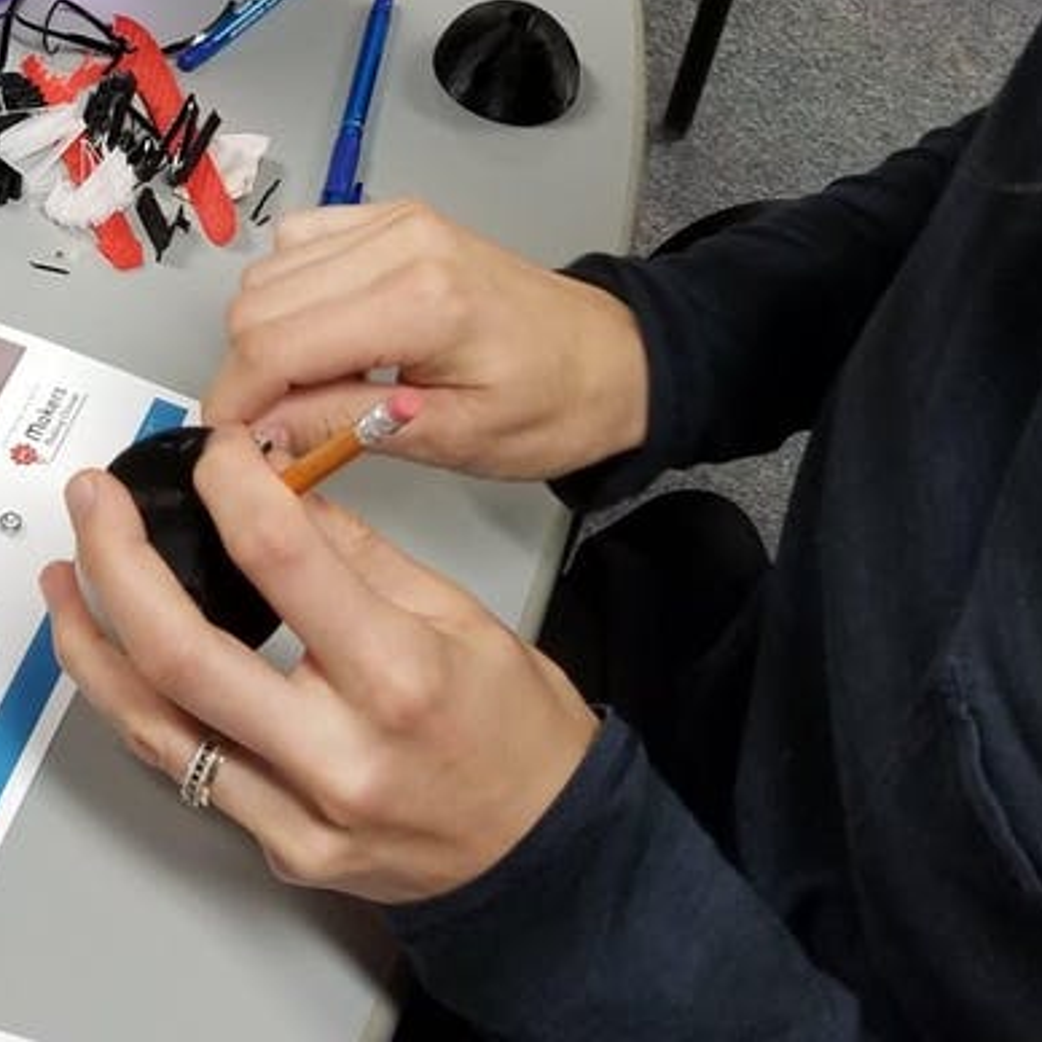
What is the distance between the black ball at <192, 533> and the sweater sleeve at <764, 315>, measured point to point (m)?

Around 0.202 metres.

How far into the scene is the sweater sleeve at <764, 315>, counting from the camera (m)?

About 0.680 metres.

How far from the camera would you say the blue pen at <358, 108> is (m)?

It's about 0.691 metres away.

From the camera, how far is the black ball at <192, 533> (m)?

0.549 metres.

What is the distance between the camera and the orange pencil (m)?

0.555 metres or so.

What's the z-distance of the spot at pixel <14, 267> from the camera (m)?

Estimated at 0.648 metres.

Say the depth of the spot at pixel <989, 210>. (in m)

I'd estimate 0.613 metres.

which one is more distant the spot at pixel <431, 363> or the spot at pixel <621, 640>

That's the spot at pixel <621, 640>.

